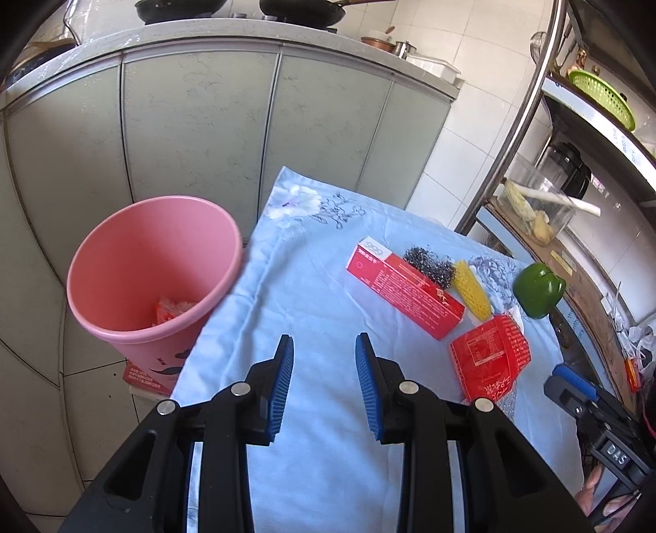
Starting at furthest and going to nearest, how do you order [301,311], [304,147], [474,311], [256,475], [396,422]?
[304,147] > [474,311] > [301,311] > [256,475] > [396,422]

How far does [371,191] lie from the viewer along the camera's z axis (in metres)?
1.020

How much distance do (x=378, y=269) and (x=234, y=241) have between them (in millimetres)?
159

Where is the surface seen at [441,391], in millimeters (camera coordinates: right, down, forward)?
(115, 112, 215)

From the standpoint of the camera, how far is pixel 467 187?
90.7cm

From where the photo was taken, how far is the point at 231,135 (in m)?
0.564

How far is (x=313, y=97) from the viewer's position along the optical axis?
585 mm

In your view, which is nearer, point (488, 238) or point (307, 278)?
point (307, 278)

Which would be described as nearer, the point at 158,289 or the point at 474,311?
the point at 474,311

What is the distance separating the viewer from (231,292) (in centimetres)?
22.8

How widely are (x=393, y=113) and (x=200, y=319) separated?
89.7 centimetres

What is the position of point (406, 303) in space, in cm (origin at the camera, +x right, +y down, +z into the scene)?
(8.6, 2.7, 26.2)

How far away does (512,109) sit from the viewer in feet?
1.943

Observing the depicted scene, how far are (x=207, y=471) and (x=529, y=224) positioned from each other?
0.739 m

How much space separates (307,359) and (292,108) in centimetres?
66.6

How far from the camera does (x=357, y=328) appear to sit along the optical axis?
24.4cm

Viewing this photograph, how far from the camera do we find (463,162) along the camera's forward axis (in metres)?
0.881

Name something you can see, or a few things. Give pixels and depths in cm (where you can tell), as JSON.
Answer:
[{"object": "long red box", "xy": [404, 287], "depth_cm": 25.5}, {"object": "shelf rack", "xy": [586, 290]}, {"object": "cloth-covered table", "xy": [311, 295], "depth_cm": 25.6}, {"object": "pink trash bin", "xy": [153, 269], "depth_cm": 34.0}]
